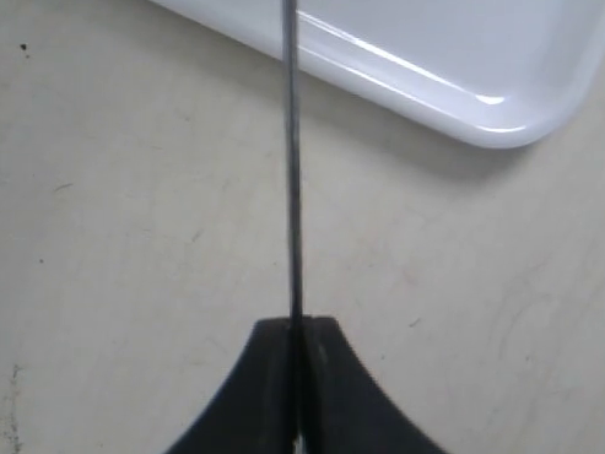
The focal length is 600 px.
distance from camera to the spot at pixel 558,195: 21.9 cm
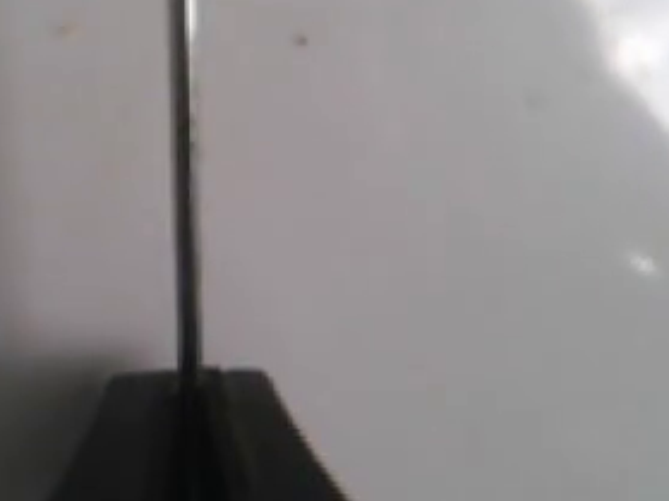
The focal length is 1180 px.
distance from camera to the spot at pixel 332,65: 12.4 cm
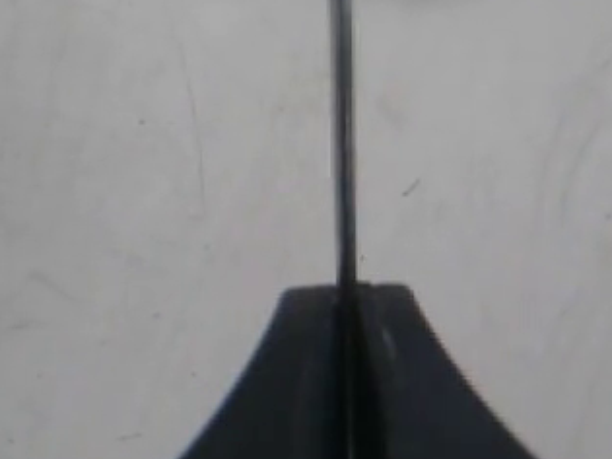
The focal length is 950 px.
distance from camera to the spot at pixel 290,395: 9.1 cm
